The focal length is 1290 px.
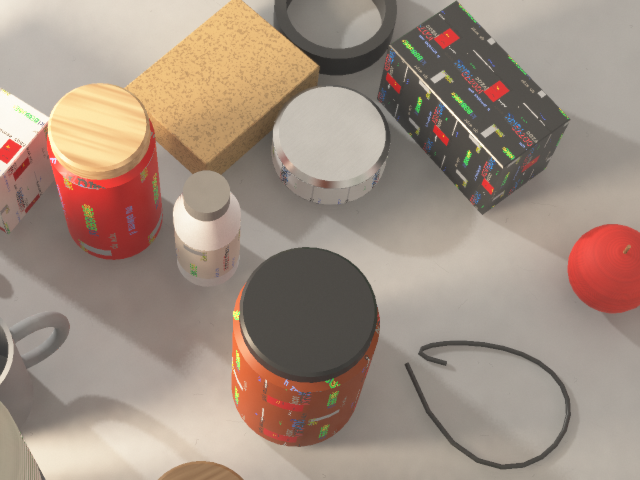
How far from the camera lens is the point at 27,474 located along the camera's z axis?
2.070ft

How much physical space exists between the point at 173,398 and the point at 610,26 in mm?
454

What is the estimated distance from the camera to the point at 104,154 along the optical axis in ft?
2.579

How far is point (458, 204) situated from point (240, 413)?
227 millimetres

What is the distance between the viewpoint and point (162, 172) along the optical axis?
0.939 metres

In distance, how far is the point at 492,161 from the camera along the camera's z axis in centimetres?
88.0

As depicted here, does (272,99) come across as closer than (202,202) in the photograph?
No

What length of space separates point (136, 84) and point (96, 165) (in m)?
0.157

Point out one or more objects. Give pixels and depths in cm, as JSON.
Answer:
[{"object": "bottle", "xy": [207, 229], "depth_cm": 82.8}, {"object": "mug", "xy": [17, 366], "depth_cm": 79.7}]

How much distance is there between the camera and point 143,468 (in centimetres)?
85.0

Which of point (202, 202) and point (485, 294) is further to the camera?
point (485, 294)

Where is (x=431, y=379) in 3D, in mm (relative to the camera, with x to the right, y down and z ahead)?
(77, 96, 889)

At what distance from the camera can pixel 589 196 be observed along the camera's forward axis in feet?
3.135

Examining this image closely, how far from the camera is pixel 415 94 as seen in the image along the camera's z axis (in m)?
0.917

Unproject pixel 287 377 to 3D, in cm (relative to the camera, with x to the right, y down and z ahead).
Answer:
(-1.9, 7.9, 73.6)

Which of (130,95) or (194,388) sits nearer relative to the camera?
(130,95)

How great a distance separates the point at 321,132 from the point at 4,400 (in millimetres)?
292

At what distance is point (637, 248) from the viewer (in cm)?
87.8
